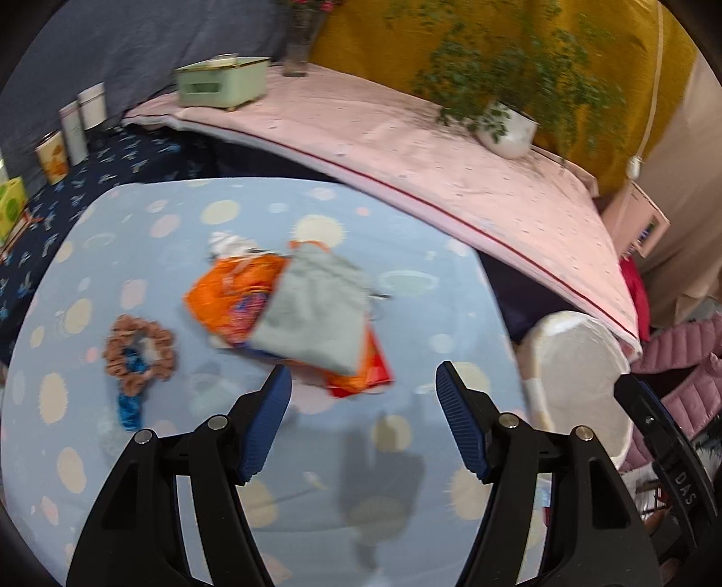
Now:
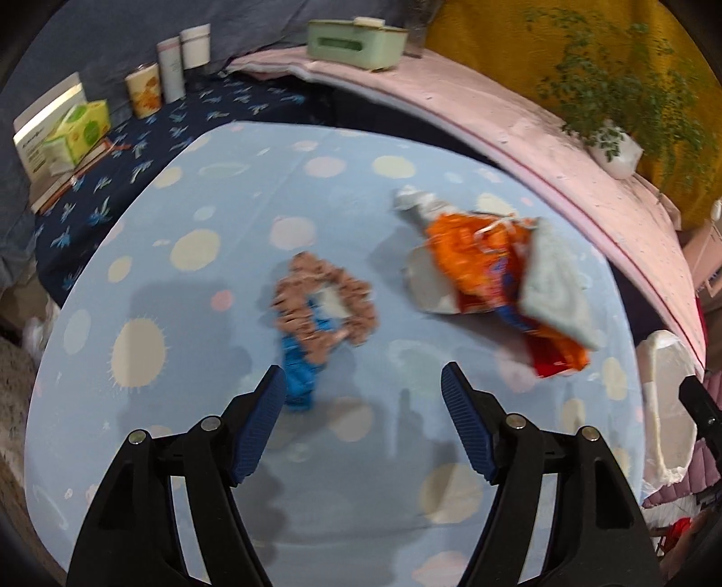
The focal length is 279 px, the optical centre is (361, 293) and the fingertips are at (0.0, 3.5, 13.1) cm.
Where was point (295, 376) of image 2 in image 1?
[124, 407]
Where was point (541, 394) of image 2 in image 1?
[341, 415]
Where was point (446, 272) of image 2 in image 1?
[199, 317]
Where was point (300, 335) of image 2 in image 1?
[118, 377]
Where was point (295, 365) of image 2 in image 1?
[123, 398]
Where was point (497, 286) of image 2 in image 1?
[239, 324]
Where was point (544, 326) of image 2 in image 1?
[282, 356]
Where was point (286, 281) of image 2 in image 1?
[109, 339]
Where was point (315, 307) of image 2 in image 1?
[135, 355]
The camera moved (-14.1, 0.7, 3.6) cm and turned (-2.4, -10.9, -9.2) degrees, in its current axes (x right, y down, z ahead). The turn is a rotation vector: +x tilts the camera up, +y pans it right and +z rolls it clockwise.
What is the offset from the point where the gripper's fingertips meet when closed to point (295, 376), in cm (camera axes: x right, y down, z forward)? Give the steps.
Match in image 1: (124, 407)
Lens distortion: too large to triangulate
Depth by eye ≈ 16.0 cm
Right of the camera ≈ -4.0 cm
Down from the camera ≈ 5.1 cm
From the fingertips = (right, down, depth) − fingertips = (-4.0, 5.1, 16.0) − (0.0, 3.5, 13.1) = (-4.0, 1.6, 2.9) cm
Is that point where the fingertips would close? no
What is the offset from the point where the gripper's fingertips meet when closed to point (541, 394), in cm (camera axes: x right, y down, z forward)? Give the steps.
Match in image 1: (341, 415)
Lens distortion: too large to triangulate
Depth by eye ≈ 18.4 cm
Right of the camera ≈ 14.9 cm
Down from the camera ≈ 8.4 cm
From the fingertips = (right, down, depth) − fingertips = (14.9, 8.4, 18.4) − (0.0, 3.5, 13.1) = (14.9, 4.9, 5.3) cm
Is that point where the fingertips would close? no
